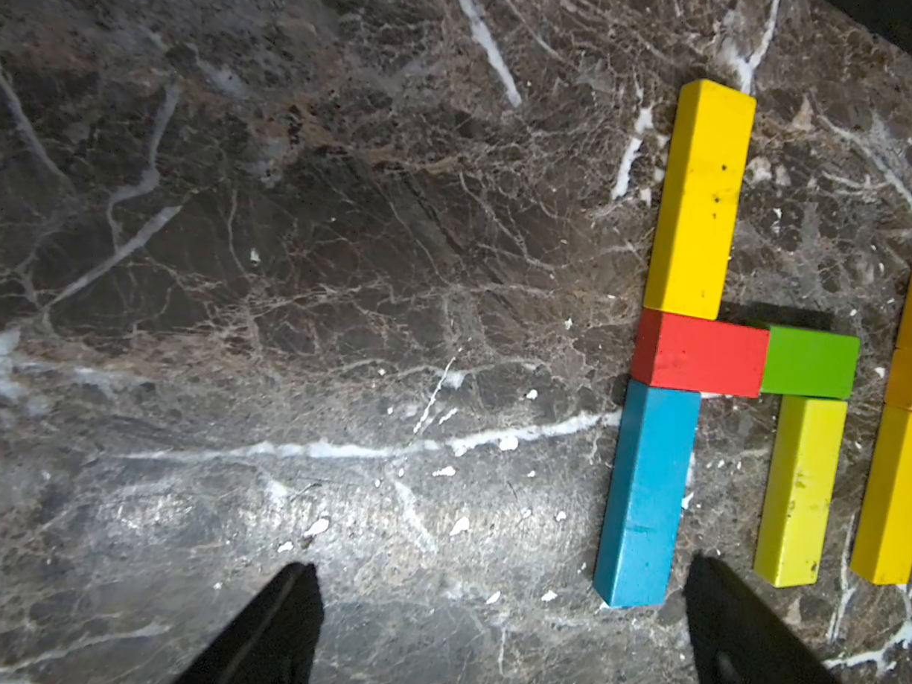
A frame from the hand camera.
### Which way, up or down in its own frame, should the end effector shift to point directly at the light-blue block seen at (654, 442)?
down

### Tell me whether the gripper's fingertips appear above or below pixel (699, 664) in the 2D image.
above

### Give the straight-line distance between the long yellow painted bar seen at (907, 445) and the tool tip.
roughly 28.1 centimetres

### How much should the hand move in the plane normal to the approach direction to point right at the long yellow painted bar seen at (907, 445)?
right 22.0 centimetres, down 9.9 centimetres

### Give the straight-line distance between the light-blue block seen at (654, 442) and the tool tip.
roughly 13.2 centimetres

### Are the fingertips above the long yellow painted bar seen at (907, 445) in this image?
no

